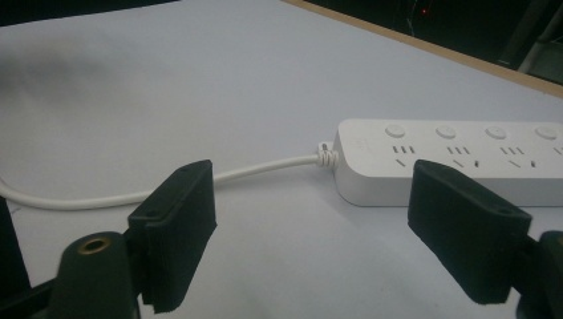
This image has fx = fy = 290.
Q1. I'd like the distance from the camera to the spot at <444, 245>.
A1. About 8.3 centimetres

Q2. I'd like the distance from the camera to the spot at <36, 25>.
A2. About 44.9 centimetres

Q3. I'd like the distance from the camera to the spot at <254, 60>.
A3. About 38.4 centimetres

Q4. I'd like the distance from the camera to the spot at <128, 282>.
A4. About 5.1 centimetres

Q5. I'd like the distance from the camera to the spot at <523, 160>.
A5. About 20.6 centimetres

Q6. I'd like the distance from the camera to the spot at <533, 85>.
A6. About 36.7 centimetres

